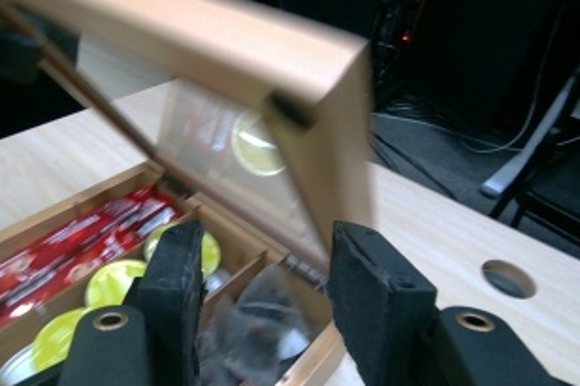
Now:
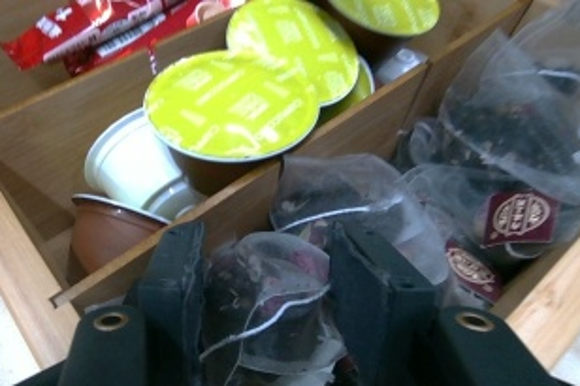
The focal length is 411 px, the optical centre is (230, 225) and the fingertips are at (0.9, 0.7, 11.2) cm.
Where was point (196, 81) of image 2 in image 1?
[61, 335]
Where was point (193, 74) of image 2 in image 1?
[61, 330]
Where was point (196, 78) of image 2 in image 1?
[62, 332]
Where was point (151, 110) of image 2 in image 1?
[34, 358]
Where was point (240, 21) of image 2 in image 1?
[95, 283]
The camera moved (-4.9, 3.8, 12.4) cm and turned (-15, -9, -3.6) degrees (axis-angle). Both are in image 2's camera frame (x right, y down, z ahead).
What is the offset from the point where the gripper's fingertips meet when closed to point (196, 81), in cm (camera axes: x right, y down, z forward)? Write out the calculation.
Same point in image 1: (61, 335)
Lens distortion: small
With the camera's turn undone = (61, 335) rotated by (15, 9, 3.6) degrees = (134, 214)
Disparity in y = 214 - 81 = 133 px
Pixels from centre = 214 - 225 = -11 px
Depth = (focal length * move down - pixels from centre * move ahead) / disparity = (411 * 3.8 - (-11) * 12.4) / 133 = (1561.8 - (-136.4)) / 133 = 1698.2 / 133 = 12.8 cm
Right of the camera = (x - centre x) * depth / focal length = (196 - 230) * 12.8 / 411 = -1.1 cm
Down from the camera = (y - centre y) * depth / focal length = (81 - 225) * 12.8 / 411 = -4.5 cm
Offset = (right, down, depth) - fingertips = (-1.1, -4.5, 12.8) - (0.9, 0.7, 11.2) = (-2.0, -5.2, 1.6) cm
Between the fingers? no
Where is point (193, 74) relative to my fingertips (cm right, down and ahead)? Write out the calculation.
Same point in image 1: (61, 330)
Lens distortion: small
With the camera's turn undone = (61, 330) rotated by (15, 9, 3.6) degrees = (134, 210)
Disparity in y = 210 - 74 = 136 px
Pixels from centre = 210 - 225 = -15 px
Depth = (focal length * move down - pixels from centre * move ahead) / disparity = (411 * 3.8 - (-15) * 12.4) / 136 = (1561.8 - (-186)) / 136 = 1747.8 / 136 = 12.9 cm
Right of the camera = (x - centre x) * depth / focal length = (193 - 230) * 12.9 / 411 = -1.2 cm
Down from the camera = (y - centre y) * depth / focal length = (74 - 225) * 12.9 / 411 = -4.7 cm
Offset = (right, down, depth) - fingertips = (-1.2, -4.7, 12.9) - (0.9, 0.7, 11.2) = (-2.1, -5.4, 1.7) cm
Between the fingers? no
